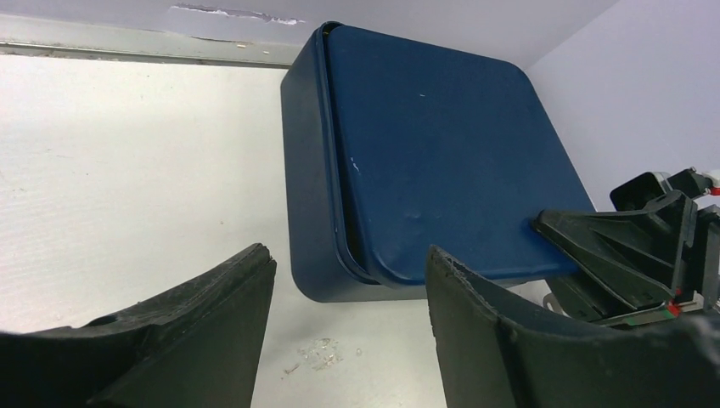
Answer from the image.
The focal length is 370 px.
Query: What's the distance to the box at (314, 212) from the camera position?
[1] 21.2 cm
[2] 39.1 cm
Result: 1
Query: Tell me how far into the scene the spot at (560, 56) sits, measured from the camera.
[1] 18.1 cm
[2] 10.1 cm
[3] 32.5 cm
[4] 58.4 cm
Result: 4
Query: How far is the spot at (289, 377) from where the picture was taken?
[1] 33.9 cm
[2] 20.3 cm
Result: 2
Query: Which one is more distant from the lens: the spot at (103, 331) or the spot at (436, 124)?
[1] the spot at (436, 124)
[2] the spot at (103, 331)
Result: 1
